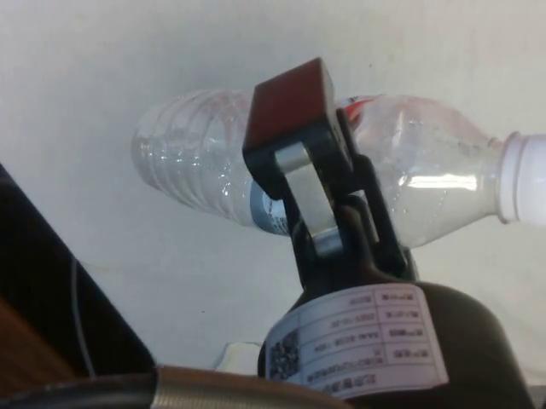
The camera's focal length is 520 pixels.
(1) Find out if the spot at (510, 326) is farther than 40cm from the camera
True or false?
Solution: True.
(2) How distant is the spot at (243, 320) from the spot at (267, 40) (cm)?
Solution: 43cm.
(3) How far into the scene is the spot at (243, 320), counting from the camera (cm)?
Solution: 74cm.
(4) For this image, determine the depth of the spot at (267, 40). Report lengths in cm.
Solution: 43cm.
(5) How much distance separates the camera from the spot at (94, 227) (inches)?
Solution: 24in.
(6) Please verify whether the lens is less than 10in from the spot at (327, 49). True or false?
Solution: False.
